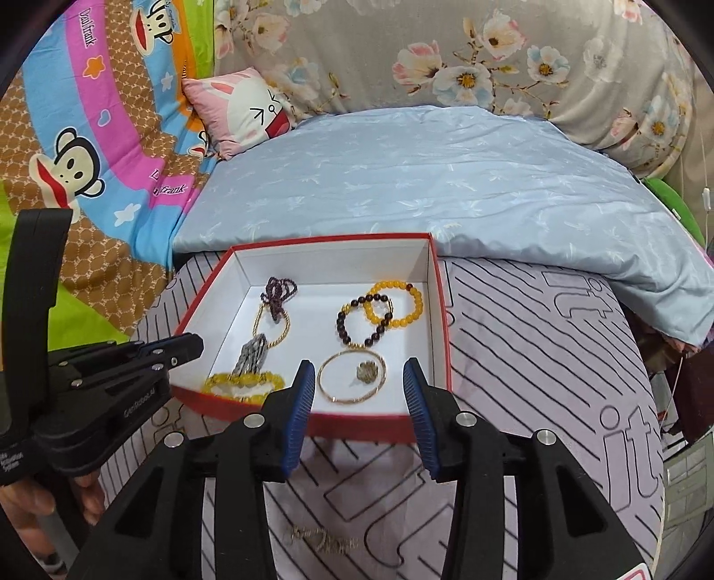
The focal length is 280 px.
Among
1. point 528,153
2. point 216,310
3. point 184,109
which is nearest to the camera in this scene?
point 216,310

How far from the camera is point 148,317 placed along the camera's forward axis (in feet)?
1.077

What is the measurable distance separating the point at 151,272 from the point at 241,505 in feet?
1.624

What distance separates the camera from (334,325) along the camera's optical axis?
11.06 inches

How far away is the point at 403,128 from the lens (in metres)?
0.713

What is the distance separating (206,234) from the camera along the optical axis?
394mm

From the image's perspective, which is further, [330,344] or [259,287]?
[259,287]

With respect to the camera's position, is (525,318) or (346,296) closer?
(525,318)

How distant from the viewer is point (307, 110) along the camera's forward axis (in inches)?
35.66

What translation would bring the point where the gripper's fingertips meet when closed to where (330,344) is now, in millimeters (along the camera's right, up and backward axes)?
(-28, -6, -136)

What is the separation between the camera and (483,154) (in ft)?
1.708

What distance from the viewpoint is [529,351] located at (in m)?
0.223

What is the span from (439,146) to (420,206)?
330mm

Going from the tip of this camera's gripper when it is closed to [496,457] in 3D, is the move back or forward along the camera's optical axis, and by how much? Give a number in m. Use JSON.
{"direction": "back", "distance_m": 0.071}

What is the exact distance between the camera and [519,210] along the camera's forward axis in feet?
1.108

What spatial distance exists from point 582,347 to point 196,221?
610 mm

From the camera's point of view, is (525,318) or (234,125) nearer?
(525,318)

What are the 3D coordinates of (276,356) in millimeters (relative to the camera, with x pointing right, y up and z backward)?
(-81, -56, -263)

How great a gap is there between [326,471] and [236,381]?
120 millimetres

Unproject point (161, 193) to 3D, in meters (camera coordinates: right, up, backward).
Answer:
(-0.443, 0.239, -0.472)

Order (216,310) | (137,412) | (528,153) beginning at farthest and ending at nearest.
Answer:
(528,153) > (216,310) > (137,412)

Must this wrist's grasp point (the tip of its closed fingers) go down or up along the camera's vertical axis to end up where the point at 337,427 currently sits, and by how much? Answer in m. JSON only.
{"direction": "down", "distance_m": 0.047}

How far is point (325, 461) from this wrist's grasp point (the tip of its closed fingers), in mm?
108

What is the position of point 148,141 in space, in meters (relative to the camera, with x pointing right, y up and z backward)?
(-0.544, 0.412, -0.469)

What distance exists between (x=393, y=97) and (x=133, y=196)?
2.960 feet

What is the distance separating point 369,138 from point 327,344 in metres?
0.620

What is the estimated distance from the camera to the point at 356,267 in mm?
304
